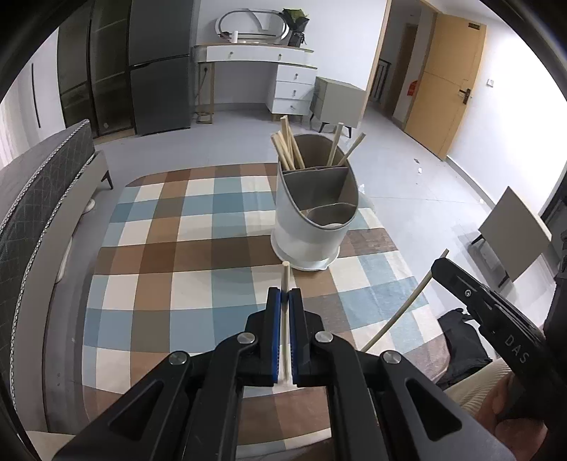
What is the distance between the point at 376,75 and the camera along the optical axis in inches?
114.93

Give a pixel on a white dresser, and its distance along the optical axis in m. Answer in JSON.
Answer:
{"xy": [294, 91], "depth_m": 1.522}

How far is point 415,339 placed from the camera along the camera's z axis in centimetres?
28.1

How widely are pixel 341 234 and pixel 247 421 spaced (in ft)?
0.892

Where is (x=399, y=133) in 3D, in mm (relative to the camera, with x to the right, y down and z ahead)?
(1543, -1435, 2335)

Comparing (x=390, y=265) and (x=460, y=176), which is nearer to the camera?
(x=390, y=265)

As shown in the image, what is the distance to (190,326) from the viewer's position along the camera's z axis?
0.855 feet

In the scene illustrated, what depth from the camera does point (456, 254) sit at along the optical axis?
3.157ft

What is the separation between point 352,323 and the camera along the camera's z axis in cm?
29.4

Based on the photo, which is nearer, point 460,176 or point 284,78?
point 284,78

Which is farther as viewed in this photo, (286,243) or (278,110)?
(278,110)

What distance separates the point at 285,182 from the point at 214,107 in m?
2.140

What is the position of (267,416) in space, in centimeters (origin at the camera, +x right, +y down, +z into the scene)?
(-1.8, 20.6, 19.9)

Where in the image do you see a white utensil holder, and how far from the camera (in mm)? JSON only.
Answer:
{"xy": [312, 227], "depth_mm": 261}

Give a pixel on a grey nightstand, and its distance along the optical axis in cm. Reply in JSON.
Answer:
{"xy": [337, 99], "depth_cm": 144.9}

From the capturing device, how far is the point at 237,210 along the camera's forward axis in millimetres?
419

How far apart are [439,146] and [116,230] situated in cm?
300.3

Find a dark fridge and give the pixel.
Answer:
(159, 64)

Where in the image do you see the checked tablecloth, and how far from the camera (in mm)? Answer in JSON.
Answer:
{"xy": [170, 269], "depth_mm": 312}

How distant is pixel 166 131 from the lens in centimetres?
145.6

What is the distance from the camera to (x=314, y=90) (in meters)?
1.557

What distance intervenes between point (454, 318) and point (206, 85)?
2453 millimetres

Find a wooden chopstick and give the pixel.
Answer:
[284, 279]
